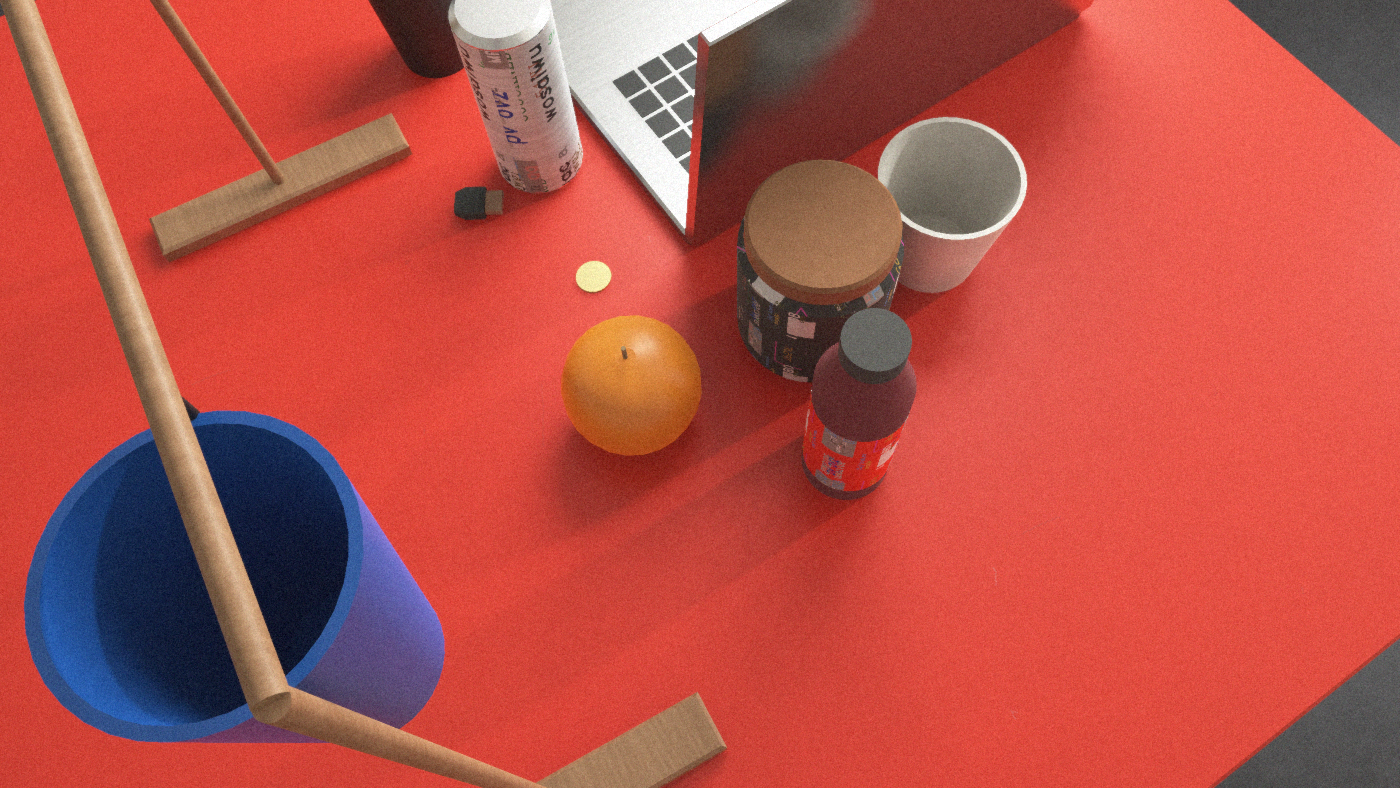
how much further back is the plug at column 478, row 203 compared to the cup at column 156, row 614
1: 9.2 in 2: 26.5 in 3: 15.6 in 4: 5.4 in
3
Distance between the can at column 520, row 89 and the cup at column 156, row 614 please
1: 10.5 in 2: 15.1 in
2
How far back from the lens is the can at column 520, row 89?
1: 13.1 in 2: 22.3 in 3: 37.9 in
2
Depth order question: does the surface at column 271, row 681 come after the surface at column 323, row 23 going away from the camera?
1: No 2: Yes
1
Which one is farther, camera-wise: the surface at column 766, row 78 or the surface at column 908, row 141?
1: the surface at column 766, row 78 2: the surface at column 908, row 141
2
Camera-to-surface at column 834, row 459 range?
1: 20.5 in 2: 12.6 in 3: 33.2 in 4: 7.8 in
1
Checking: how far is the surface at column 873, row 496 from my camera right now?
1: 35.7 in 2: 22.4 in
2
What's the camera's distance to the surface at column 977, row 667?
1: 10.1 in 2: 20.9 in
2
